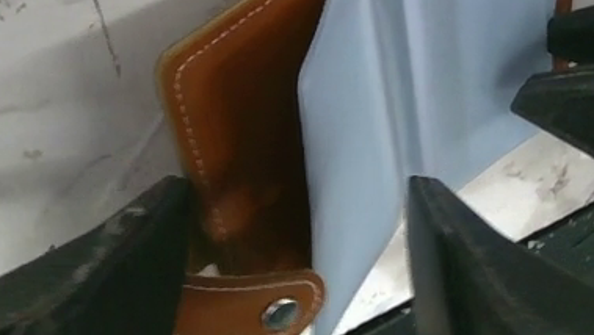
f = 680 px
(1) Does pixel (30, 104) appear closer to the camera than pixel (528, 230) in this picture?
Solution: yes
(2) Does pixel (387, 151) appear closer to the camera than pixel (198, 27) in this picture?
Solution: no
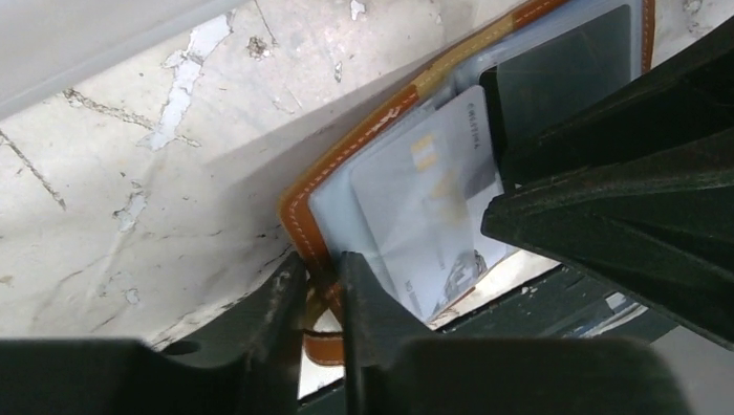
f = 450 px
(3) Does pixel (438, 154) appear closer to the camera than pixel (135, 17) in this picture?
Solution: no
